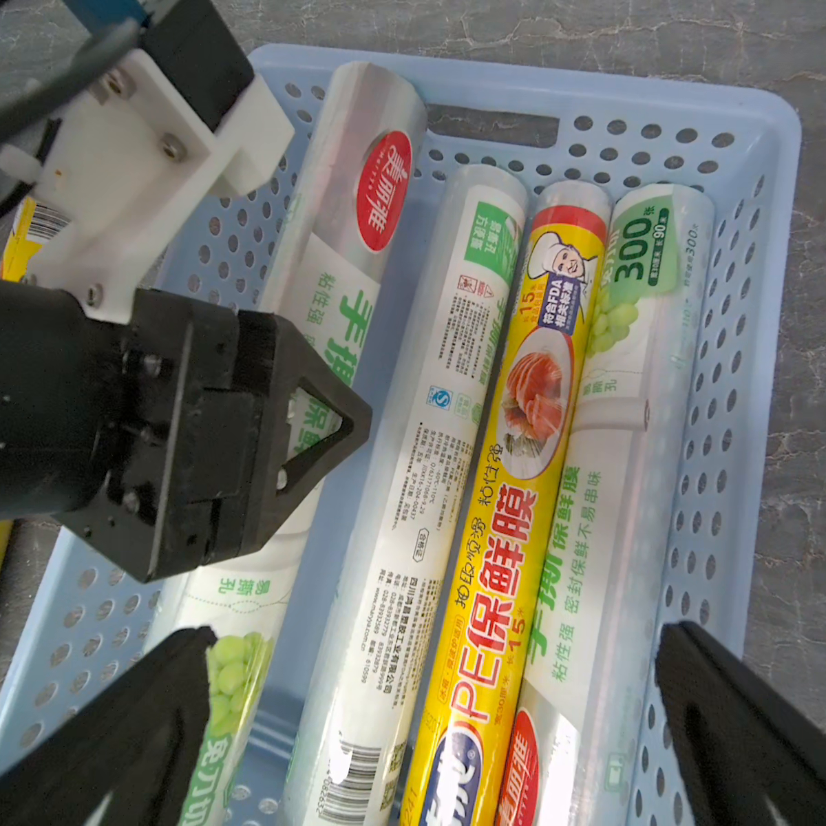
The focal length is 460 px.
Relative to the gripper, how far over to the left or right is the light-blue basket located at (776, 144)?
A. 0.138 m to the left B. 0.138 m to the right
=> B.
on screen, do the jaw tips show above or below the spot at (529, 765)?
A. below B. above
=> B.
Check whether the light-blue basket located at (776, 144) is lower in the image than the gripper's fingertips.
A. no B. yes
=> A.
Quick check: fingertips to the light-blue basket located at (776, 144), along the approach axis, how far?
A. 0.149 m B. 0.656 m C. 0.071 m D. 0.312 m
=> A.
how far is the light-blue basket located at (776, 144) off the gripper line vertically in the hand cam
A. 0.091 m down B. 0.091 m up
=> B.
